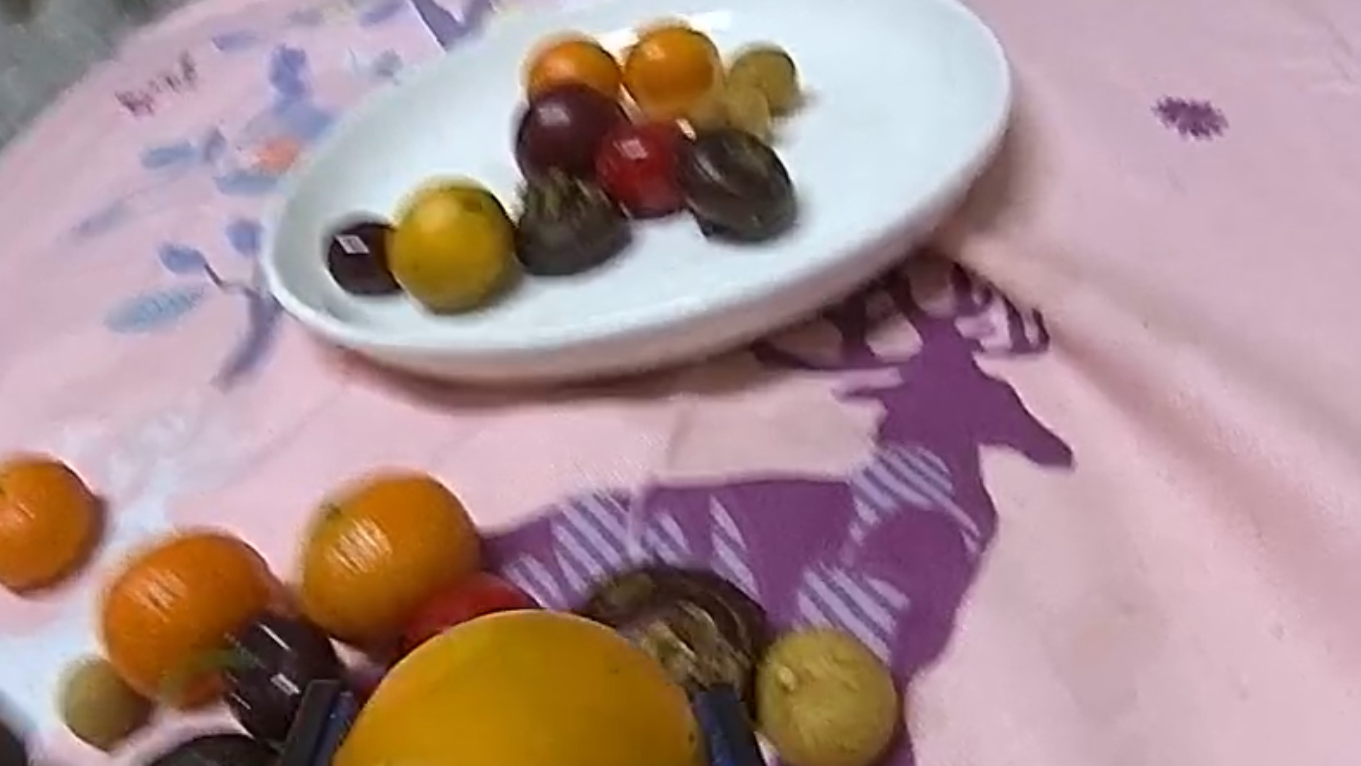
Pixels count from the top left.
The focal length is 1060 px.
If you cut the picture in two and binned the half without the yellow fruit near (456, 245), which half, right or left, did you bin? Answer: Right
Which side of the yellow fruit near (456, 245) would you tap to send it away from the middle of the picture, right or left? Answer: Right
